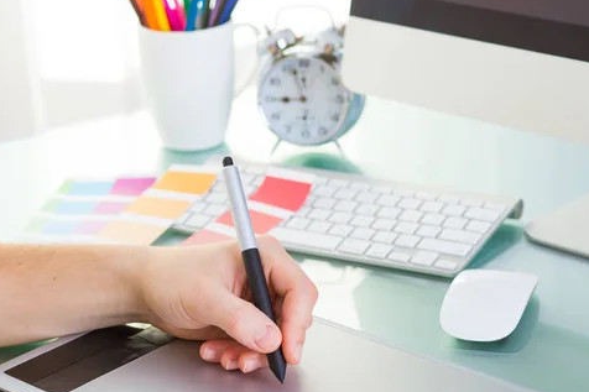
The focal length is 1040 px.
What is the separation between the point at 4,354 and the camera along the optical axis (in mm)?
766

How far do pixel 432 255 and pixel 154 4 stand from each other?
0.43 meters

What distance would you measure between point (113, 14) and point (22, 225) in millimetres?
1131

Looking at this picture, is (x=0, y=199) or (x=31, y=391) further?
(x=0, y=199)

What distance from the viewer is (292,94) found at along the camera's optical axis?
43.9 inches

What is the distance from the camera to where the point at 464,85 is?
3.02 ft

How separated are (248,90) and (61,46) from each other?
0.90 meters

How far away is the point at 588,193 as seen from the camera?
3.22ft

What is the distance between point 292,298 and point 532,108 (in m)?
0.30

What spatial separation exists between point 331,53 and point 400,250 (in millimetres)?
310

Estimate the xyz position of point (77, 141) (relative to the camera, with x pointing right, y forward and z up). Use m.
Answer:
(-0.25, 1.18, 0.06)

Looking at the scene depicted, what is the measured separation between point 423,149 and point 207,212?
0.28m

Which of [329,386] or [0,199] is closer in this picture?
[329,386]

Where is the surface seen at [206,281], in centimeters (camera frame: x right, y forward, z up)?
(-6, 73, -6)

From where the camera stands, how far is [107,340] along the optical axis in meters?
0.76

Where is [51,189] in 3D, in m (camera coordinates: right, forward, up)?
(-0.25, 1.05, 0.01)

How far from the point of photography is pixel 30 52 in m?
2.12

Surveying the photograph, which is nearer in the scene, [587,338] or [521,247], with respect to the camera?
[587,338]

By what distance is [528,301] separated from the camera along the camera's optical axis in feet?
2.65

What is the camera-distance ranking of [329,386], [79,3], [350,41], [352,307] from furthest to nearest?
[79,3] > [350,41] > [352,307] > [329,386]

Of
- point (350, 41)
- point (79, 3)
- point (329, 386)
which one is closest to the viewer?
point (329, 386)

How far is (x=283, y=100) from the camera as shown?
1.12m

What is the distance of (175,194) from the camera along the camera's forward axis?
1008 millimetres
